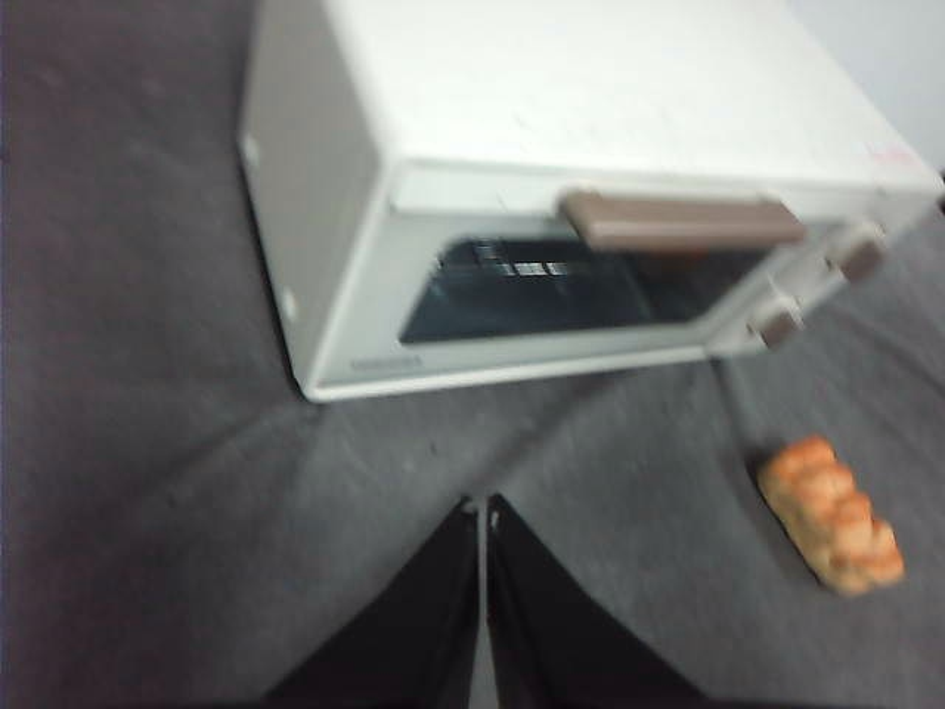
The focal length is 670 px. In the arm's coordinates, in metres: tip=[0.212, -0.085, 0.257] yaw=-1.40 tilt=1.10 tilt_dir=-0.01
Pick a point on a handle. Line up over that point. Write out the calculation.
Handle: pixel (609, 222)
Spot straight below the gripper: below the picture
Gap right in the picture ≈ 0.066 m
Gap up in the picture ≈ 0.161 m
Picture right, in the arm's axes = (cos(yaw), sin(yaw)) = (cos(-1.40), sin(-1.40)) = (0.170, -0.985)
Picture up, in the arm's axes = (-sin(yaw), cos(yaw)) = (0.985, 0.170)
Move = gap right * picture right + gap up * picture up = 0.066 * (0.170, -0.985) + 0.161 * (0.985, 0.170) = (0.170, -0.038) m
New position = tip + move = (0.212, -0.085) + (0.170, -0.038) = (0.382, -0.123) m
Distance to move = sqrt(0.170^2 + (-0.038)^2) = 0.174 m
Lined up to begin with (within 0.02 m)? 0.174 >= 0.02, so no
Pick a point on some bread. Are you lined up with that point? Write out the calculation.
Bread: pixel (808, 488)
Spot straight below the gripper: below the picture
Gap right in the picture ≈ 0.298 m
Gap up in the picture ≈ 0.170 m
Picture right, in the arm's axes = (cos(yaw), sin(yaw)) = (cos(-1.40), sin(-1.40)) = (0.170, -0.985)
Picture up, in the arm's axes = (-sin(yaw), cos(yaw)) = (0.985, 0.170)
Move = gap right * picture right + gap up * picture up = 0.298 * (0.170, -0.985) + 0.170 * (0.985, 0.170) = (0.218, -0.265) m
New position = tip + move = (0.212, -0.085) + (0.218, -0.265) = (0.430, -0.350) m
Distance to move = sqrt(0.218^2 + (-0.265)^2) = 0.343 m
Lined up (within 0.02 m)? 0.343 >= 0.02, so no
